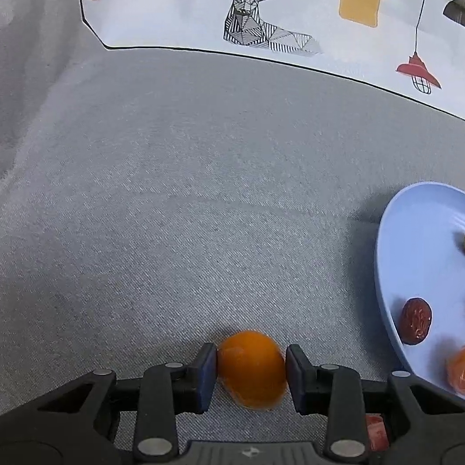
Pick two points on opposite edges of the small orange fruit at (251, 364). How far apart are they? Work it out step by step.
True span: about 3.8 cm
Edge pixels: (249, 330), (254, 410)
Span in pixels = sqrt((254 - 249)^2 + (410 - 330)^2) = 80 px
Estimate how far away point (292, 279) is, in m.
0.207
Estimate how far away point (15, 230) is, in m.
0.179
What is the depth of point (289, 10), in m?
0.328
